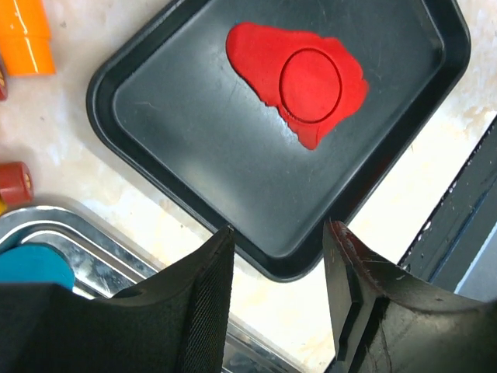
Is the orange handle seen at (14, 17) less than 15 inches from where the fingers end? Yes
